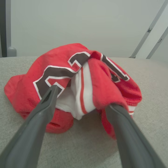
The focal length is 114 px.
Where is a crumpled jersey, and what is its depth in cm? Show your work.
Location: (54, 72)
Endpoints: (49, 132), (98, 51)
Apparent size = √((98 - 49)² + (132 - 51)²) = 95 px
Actual size ≈ 11.9 cm
Depth = focal length × actual size / apparent size = 114 × 11.9 / 95 = 14.3 cm
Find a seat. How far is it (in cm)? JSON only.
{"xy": [166, 121], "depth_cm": 23.3}
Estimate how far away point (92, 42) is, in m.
0.790
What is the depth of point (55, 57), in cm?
14.8
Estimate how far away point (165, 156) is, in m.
0.166
